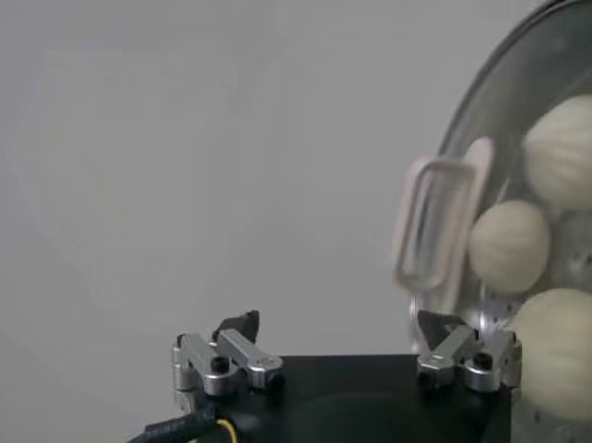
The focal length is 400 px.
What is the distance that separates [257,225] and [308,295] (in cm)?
12.6

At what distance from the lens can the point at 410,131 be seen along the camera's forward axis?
56.9 centimetres

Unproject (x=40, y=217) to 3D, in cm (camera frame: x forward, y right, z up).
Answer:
(58.8, -36.8, 0.6)

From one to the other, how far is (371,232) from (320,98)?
0.679 feet

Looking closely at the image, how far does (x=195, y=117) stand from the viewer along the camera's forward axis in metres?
0.572

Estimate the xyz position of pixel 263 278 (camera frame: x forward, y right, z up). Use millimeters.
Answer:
(582, -47, -83)

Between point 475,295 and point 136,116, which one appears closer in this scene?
point 475,295

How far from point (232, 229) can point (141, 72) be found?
0.254m

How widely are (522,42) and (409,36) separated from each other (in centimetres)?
30.2

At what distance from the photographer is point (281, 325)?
586 millimetres

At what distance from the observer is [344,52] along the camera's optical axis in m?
0.562

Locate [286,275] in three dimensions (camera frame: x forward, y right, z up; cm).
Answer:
(58.1, -1.3, -7.8)

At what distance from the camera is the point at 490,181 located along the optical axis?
0.365 meters

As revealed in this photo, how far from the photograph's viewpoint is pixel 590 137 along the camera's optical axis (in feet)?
0.788

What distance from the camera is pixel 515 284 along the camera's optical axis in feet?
1.038

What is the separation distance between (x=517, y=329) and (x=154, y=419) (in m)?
0.538

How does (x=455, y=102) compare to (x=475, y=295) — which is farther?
(x=455, y=102)

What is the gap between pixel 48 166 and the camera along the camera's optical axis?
0.584 metres

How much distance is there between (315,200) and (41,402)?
0.507 metres

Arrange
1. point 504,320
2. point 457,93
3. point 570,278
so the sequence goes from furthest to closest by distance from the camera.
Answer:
point 457,93
point 504,320
point 570,278

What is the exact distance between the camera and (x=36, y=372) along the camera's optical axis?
601 millimetres

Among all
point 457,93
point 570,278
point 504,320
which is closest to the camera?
point 570,278

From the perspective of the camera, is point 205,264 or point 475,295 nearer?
point 475,295
